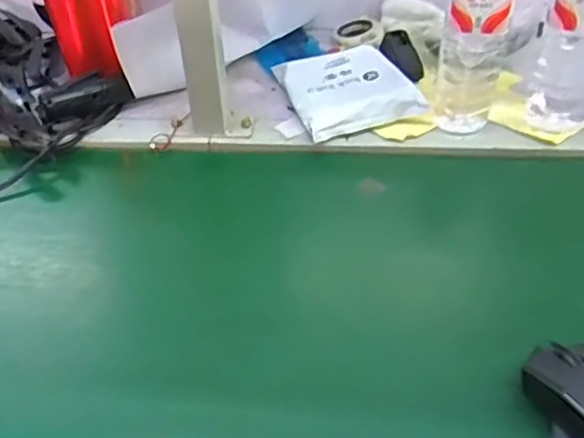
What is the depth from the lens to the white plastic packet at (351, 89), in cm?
72.8
